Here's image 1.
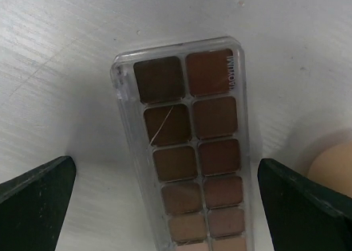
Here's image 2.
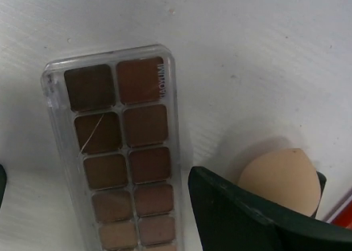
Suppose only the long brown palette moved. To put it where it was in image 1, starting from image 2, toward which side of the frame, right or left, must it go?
right
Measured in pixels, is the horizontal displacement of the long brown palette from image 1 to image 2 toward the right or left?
left
